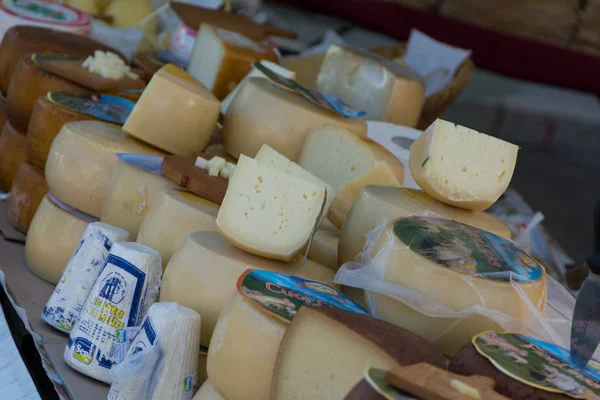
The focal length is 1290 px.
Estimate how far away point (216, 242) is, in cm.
134.2
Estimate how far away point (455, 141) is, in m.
1.41
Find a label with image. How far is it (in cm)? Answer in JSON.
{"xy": [466, 249], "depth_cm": 129.1}
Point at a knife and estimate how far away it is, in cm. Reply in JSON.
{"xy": [589, 304], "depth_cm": 124.7}
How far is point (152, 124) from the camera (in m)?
1.61
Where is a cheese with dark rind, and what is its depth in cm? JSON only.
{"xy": [26, 196], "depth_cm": 175.3}
